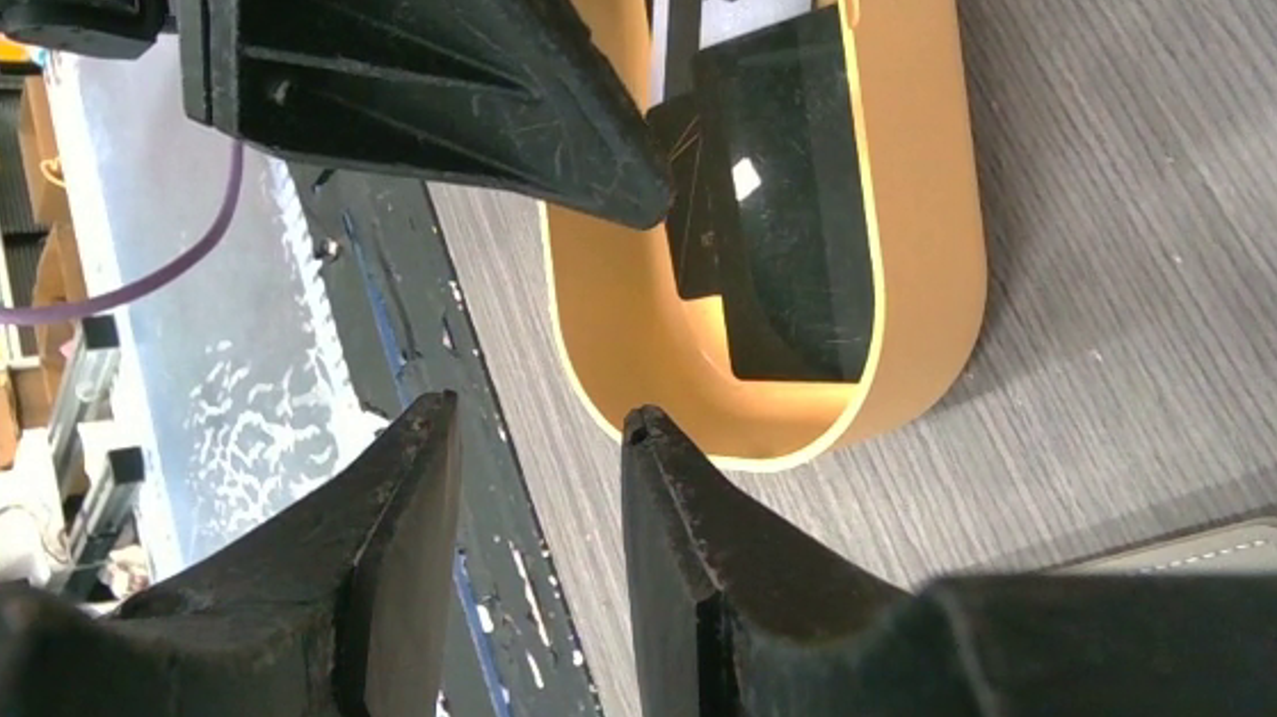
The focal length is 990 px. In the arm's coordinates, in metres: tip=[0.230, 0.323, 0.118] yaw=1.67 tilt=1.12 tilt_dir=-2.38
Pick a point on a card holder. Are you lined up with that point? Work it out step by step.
Card holder: pixel (1200, 544)
Where the gripper would land, going straight down: (932, 356)
Offset right in the picture ≈ 0.059 m
Offset up in the picture ≈ -0.024 m
Picture right, in the arm's axes = (cos(yaw), sin(yaw)) = (cos(1.67), sin(1.67)) = (-0.099, 0.995)
Picture up, in the arm's axes = (-sin(yaw), cos(yaw)) = (-0.995, -0.099)
Move = offset right * picture right + offset up * picture up = 0.059 * (-0.099, 0.995) + (-0.024) * (-0.995, -0.099) = (0.018, 0.061) m
New position = tip + move = (0.230, 0.323) + (0.018, 0.061) = (0.248, 0.384) m
Length of the move = sqrt(0.018^2 + 0.061^2) = 0.064 m
Lined up (within 0.02 m)? 0.064 >= 0.02, so no
